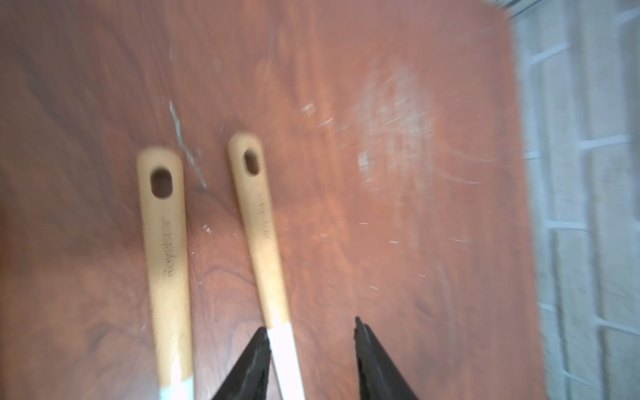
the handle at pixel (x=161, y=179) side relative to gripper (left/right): left
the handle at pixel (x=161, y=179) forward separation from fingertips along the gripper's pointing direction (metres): 0.069
